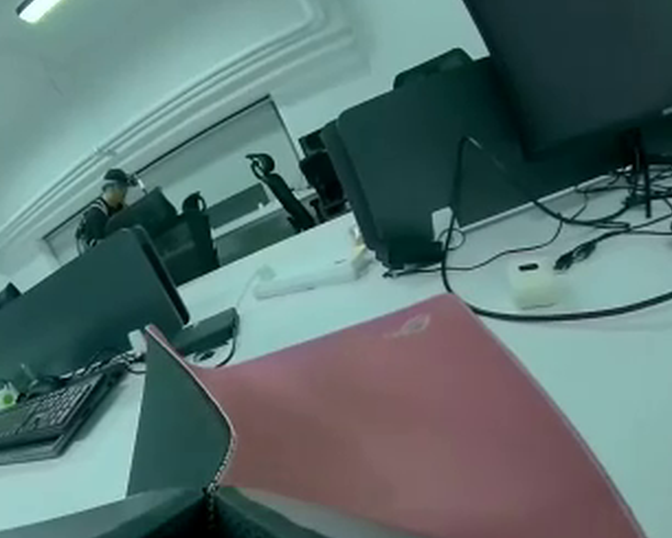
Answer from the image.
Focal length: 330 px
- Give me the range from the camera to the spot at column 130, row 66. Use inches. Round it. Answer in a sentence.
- The estimated depth of the spot at column 130, row 66 from the camera is 106 inches.
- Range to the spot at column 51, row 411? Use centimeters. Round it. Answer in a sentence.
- The spot at column 51, row 411 appears at a camera distance of 36 centimeters.
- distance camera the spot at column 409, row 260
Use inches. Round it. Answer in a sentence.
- The range from the camera to the spot at column 409, row 260 is 20 inches.
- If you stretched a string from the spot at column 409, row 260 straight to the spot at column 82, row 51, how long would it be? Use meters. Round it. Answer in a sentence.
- The segment joining the spot at column 409, row 260 and the spot at column 82, row 51 has a length of 4.00 meters.
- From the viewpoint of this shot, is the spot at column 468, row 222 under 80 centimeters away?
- Yes
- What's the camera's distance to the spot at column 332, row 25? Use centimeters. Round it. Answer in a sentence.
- Measured from the camera, the spot at column 332, row 25 is 288 centimeters away.
